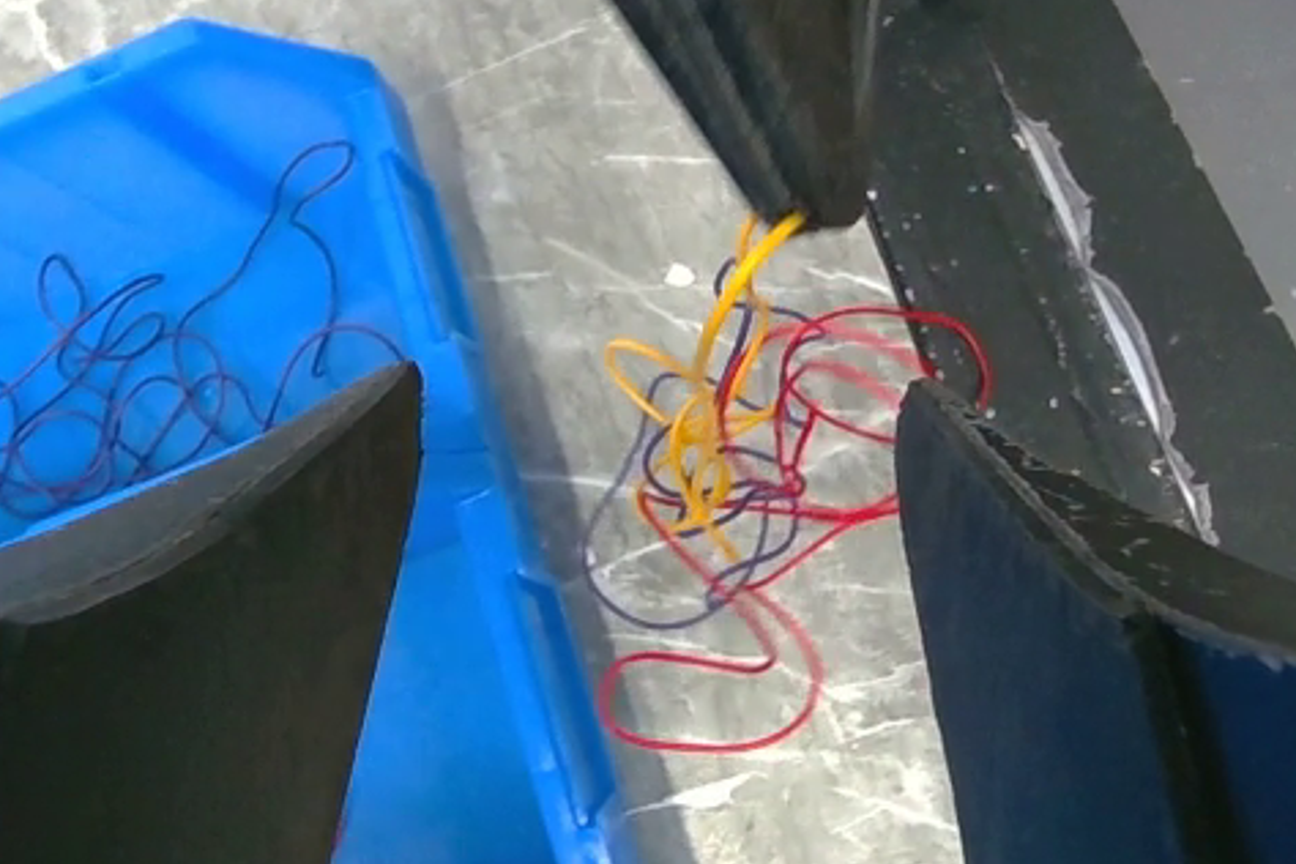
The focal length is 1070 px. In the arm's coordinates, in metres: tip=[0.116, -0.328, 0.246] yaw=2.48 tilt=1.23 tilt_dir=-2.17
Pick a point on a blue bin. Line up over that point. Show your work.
Blue bin: at (129, 170)
Where the gripper would land: (802, 554)
Error right in the image ~ -0.227 m
Error up in the image ~ 0.125 m
Image right, in the arm's axes = (cos(yaw), sin(yaw)) = (cos(2.48), sin(2.48)) = (-0.789, 0.614)
Image up, in the arm's axes = (-sin(yaw), cos(yaw)) = (-0.614, -0.789)
Move = error right * image right + error up * image up = -0.227 * (-0.789, 0.614) + 0.125 * (-0.614, -0.789) = (0.102, -0.238) m
Goal = tip + move = (0.116, -0.328) + (0.102, -0.238) = (0.218, -0.566) m
Distance to move = sqrt(0.102**2 + (-0.238)**2) = 0.259 m
Lined up already (within 0.02 m)? 0.259 >= 0.02, so no
